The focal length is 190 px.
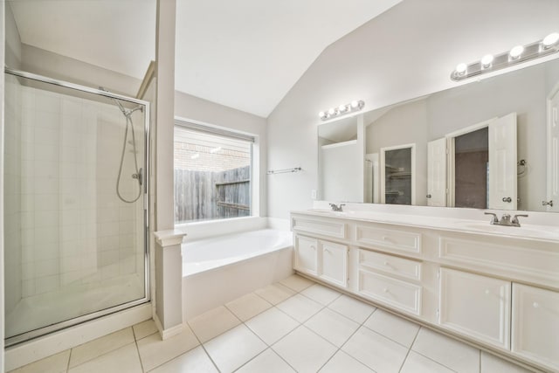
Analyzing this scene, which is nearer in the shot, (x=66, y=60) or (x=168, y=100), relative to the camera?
(x=168, y=100)

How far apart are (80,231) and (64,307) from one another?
57 centimetres

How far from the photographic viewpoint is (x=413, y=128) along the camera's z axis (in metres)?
1.87

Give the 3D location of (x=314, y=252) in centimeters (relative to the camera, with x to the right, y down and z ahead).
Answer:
(38, 71, 207)

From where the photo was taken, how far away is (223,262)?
1.74m

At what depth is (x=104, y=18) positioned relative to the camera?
1603mm

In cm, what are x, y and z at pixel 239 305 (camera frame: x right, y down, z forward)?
(-35, 105, 171)

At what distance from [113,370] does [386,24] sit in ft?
11.6

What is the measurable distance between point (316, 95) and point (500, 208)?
2.15 meters

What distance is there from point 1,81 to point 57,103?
84 centimetres

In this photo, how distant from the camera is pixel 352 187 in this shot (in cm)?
228

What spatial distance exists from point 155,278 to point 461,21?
3.23m

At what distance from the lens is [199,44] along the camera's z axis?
2010 millimetres

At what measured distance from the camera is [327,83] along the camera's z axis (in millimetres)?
2500

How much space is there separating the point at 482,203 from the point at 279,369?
1.87 meters

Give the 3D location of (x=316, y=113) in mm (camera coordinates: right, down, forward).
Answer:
(501, -990, 2615)

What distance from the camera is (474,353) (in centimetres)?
123

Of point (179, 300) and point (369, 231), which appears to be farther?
point (369, 231)

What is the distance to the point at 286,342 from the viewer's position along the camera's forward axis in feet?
4.29

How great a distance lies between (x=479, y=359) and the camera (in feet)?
3.90
